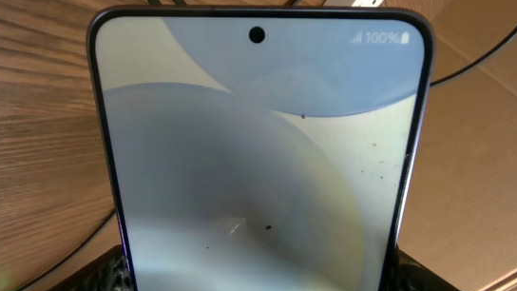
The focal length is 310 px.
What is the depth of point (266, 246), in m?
0.082
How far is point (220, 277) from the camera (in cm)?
8.5
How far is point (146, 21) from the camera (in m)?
0.063
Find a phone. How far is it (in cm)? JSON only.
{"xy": [260, 101], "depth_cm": 6.8}
